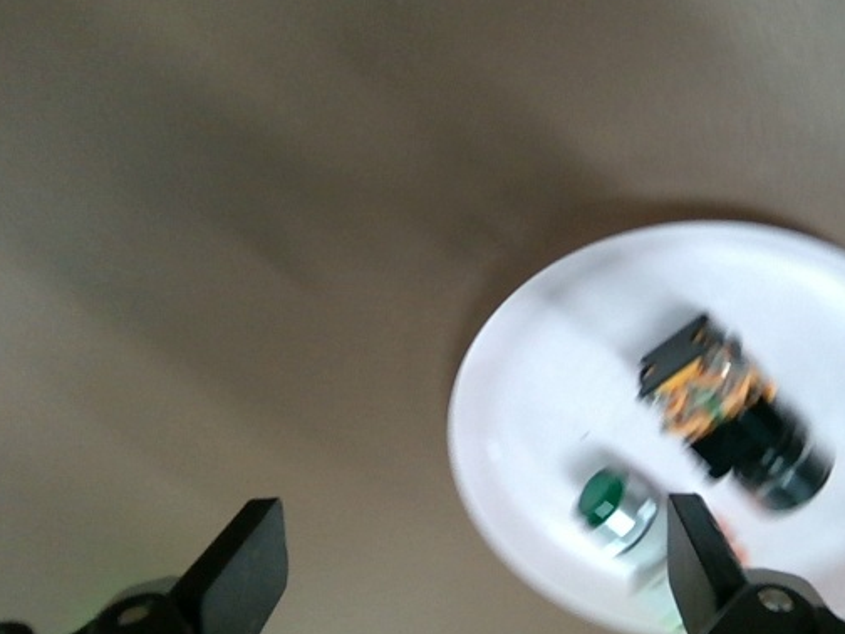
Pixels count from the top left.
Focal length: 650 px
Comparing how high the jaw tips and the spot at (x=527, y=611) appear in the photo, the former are higher.
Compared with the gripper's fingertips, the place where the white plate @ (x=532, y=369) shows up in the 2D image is higher.
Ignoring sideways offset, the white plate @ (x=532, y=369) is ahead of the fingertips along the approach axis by 3 in.
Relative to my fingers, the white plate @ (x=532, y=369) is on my right.
